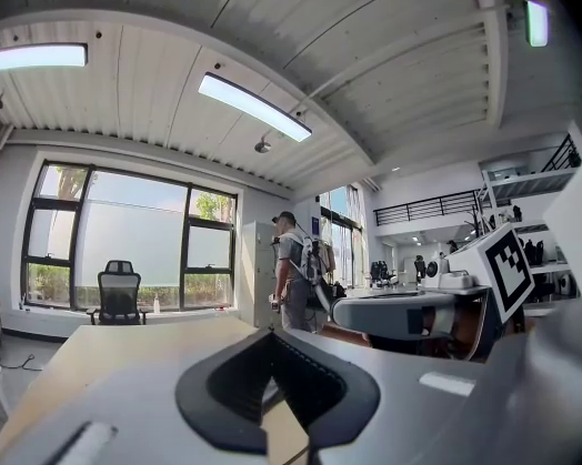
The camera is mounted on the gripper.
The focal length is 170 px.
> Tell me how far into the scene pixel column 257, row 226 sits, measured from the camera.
2.58 m
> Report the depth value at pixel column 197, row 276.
2.48 m
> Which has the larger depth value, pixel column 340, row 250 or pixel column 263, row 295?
Pixel column 340, row 250
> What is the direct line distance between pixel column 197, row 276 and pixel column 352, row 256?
5.40 m
